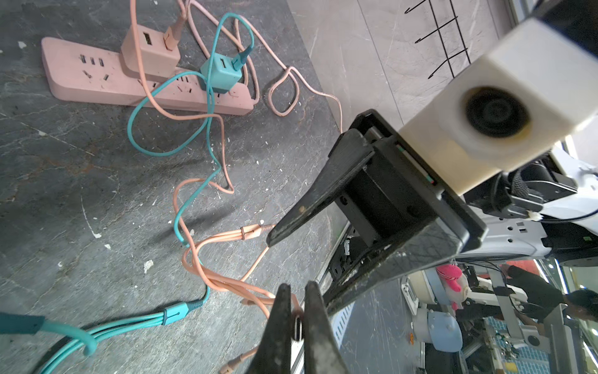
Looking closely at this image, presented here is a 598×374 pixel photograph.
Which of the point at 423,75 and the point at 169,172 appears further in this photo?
the point at 423,75

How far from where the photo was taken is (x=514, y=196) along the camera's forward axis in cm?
17.4

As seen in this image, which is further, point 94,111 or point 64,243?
point 94,111

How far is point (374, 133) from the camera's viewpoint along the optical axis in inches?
4.83

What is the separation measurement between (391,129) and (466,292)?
3.037ft

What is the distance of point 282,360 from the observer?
5.8cm

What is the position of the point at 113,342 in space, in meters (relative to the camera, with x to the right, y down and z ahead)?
(-0.160, 0.133, 0.181)

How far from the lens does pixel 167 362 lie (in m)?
0.205

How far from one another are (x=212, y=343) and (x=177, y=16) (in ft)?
1.401

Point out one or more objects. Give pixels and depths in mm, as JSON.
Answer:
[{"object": "pink charger", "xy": [152, 52], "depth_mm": 200}, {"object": "teal charger", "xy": [220, 74], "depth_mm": 266}, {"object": "pink power strip", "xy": [80, 80], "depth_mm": 189}]

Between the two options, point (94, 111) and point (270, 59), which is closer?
point (94, 111)

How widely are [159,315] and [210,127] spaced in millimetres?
225

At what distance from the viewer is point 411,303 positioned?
2.540 ft

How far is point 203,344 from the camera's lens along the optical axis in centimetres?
23.3

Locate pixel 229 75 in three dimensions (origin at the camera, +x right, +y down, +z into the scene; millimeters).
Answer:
(-90, -127, 274)

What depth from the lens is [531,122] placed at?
70 mm

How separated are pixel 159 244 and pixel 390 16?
0.744 meters

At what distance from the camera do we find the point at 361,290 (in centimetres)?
11.9
